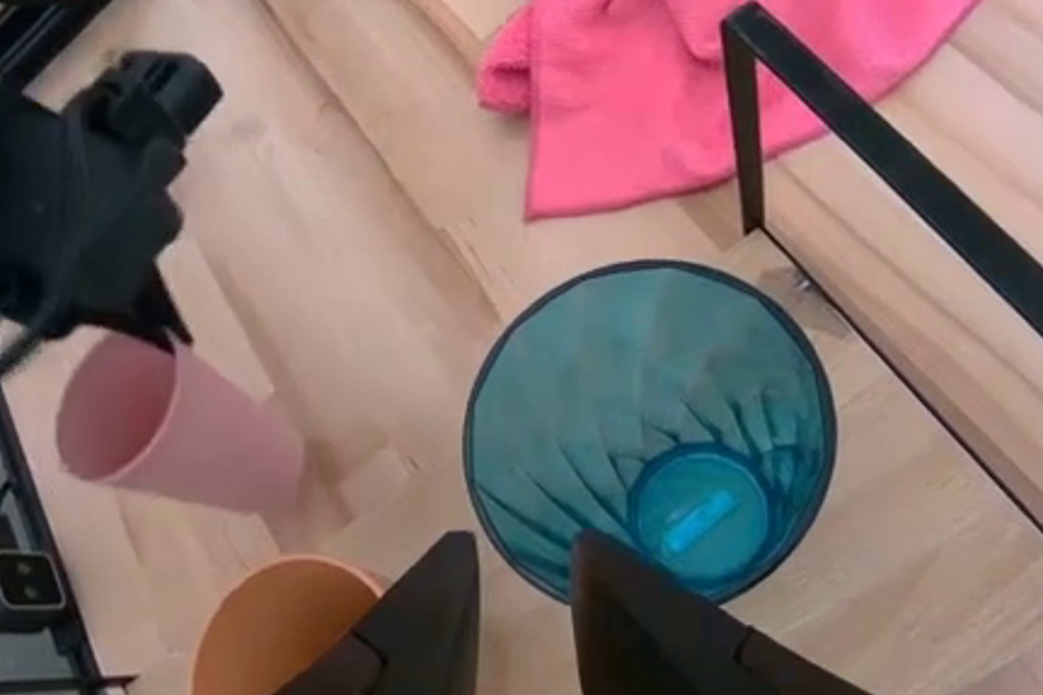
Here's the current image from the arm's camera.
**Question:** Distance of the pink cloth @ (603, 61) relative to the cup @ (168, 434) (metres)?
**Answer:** 0.317 metres

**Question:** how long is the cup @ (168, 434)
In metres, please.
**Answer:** 0.135 metres

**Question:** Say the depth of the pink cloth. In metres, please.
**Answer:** 0.451 metres

